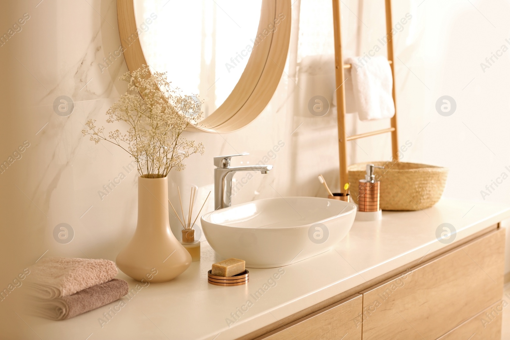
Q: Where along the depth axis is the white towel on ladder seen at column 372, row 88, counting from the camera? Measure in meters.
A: 2.48
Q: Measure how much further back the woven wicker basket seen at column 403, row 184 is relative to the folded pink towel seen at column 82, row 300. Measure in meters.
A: 0.81
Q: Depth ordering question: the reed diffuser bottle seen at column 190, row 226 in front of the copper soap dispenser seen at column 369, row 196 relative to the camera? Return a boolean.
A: true
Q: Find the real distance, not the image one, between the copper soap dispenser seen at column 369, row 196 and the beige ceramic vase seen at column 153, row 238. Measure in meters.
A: 0.85
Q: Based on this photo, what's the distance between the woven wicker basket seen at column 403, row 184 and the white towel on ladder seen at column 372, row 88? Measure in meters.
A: 0.36
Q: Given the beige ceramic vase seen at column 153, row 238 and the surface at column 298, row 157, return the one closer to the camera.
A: beige ceramic vase seen at column 153, row 238
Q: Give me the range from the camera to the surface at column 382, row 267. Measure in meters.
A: 1.85
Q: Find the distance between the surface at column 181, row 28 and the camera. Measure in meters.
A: 1.96
